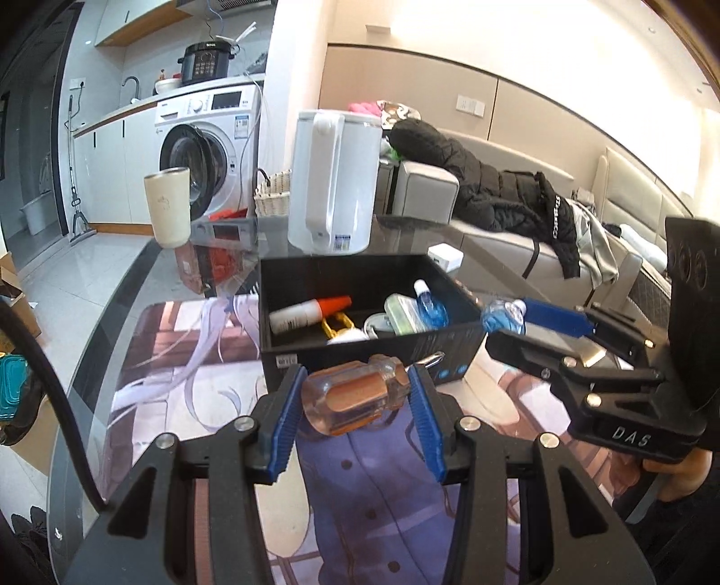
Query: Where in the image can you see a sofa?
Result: x=518, y=243
